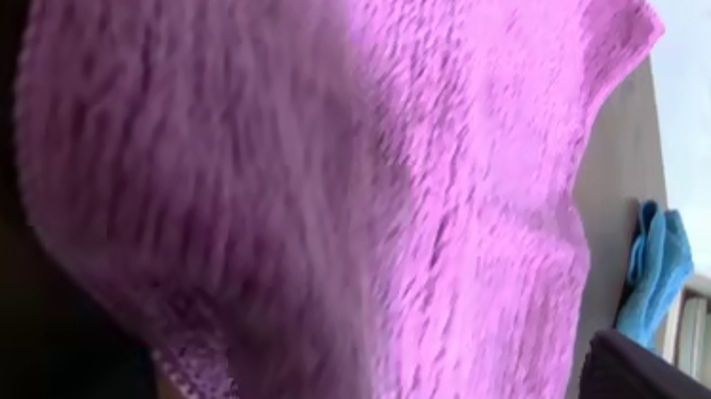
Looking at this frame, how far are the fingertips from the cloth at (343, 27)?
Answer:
6.4 cm
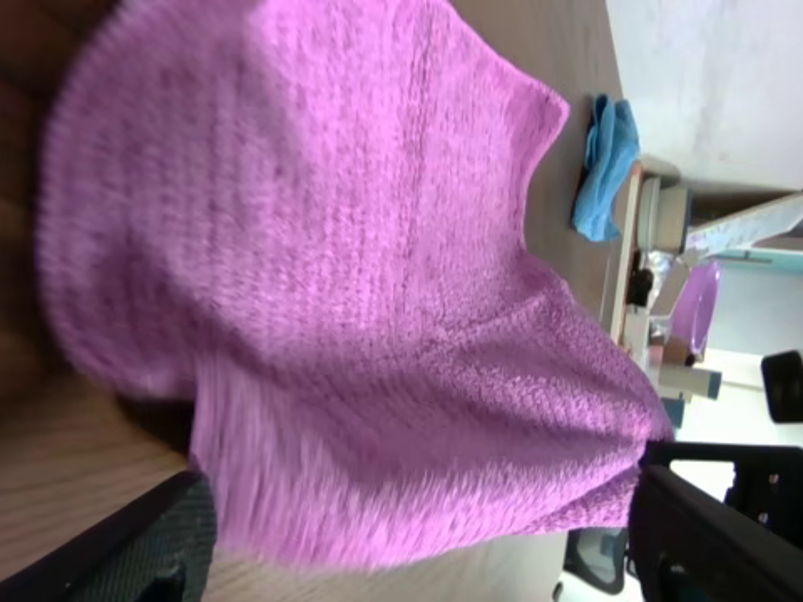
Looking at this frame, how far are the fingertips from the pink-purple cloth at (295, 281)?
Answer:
8.4 cm
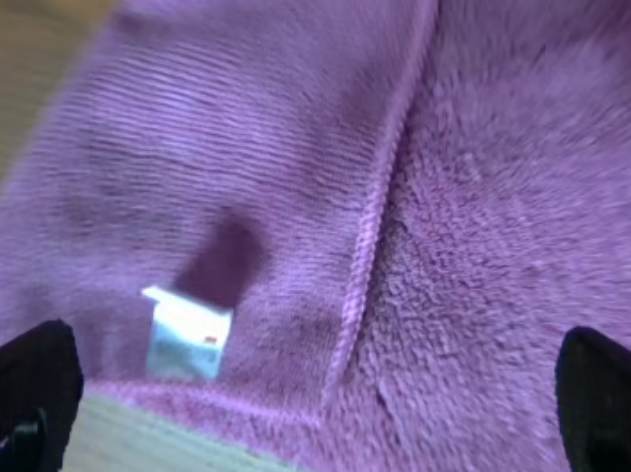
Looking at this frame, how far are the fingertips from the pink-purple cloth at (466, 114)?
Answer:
8.2 cm
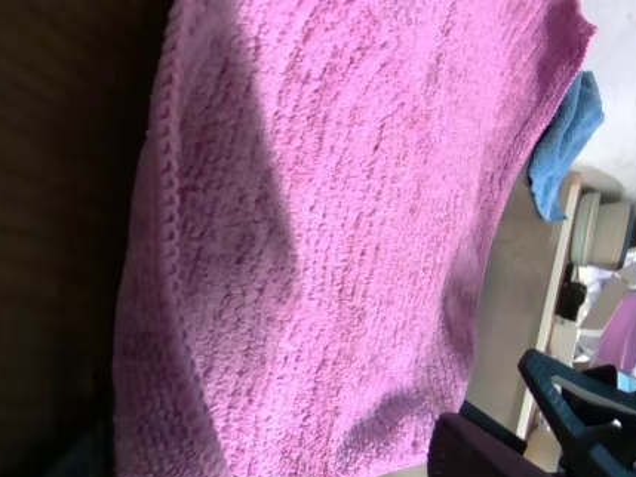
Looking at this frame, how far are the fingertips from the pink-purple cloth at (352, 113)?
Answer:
10.3 cm
